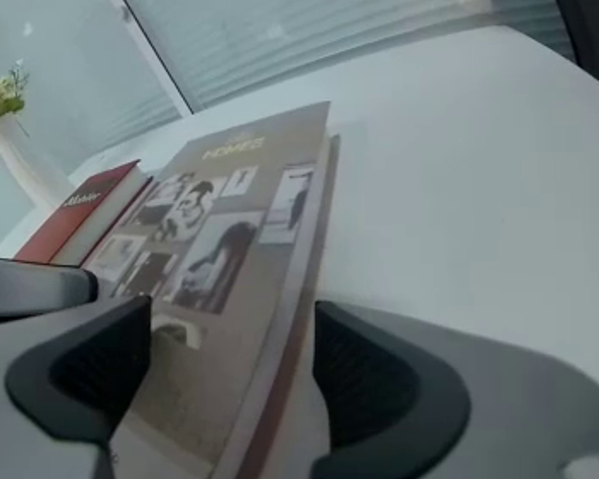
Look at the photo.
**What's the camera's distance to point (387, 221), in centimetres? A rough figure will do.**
~18 centimetres

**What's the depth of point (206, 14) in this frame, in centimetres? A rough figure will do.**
~34 centimetres

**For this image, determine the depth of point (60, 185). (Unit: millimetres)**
~378 millimetres

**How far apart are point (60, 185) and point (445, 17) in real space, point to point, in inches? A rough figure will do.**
~30 inches

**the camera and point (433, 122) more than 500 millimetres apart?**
No

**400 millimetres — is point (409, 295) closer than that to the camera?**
Yes

